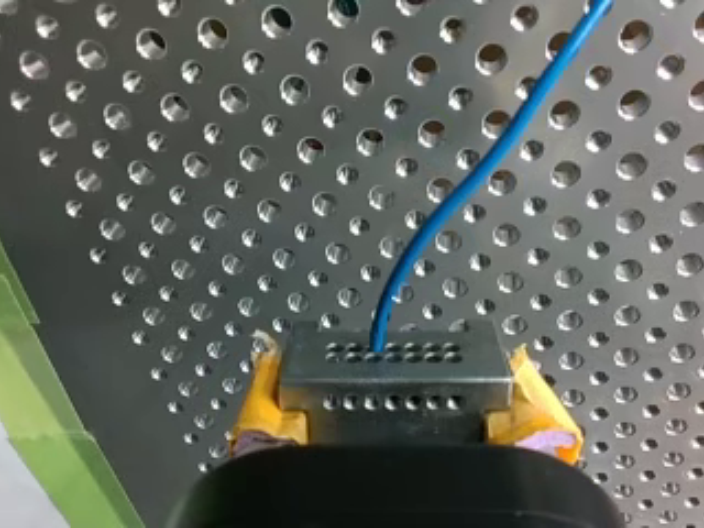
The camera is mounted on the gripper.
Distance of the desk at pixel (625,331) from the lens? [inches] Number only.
9.6

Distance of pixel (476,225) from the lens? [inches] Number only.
9.0

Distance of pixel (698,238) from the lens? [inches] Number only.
8.6

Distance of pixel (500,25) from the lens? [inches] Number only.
7.5

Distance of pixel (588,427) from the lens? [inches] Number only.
10.8

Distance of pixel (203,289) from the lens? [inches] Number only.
10.2

